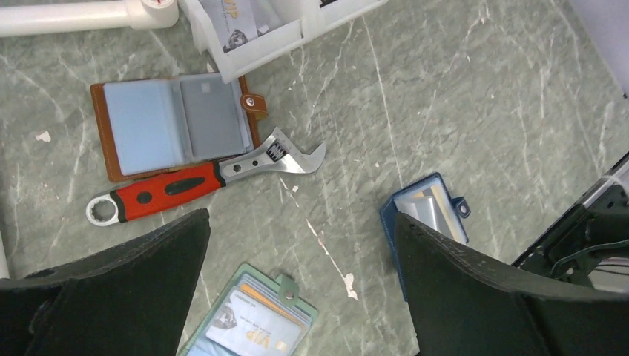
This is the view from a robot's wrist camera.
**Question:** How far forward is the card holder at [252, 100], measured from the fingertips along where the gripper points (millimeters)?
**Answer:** I'd say 204 millimeters.

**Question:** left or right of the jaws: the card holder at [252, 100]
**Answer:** The card holder at [252, 100]? left.

